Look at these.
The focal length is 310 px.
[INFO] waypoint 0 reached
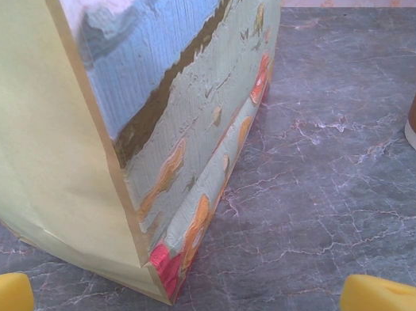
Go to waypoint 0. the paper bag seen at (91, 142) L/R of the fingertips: left
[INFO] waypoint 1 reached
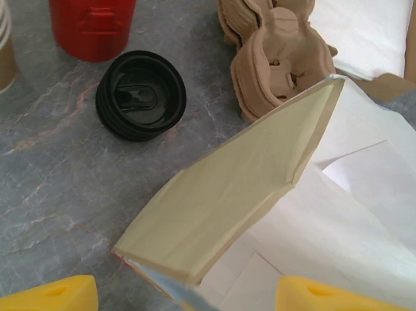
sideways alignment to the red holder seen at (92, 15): left: 8.9 cm
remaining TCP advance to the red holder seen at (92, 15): 25.4 cm
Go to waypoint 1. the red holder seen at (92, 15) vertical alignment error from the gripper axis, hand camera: up: 7.9 cm
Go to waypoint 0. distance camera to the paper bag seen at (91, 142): 7.6 cm
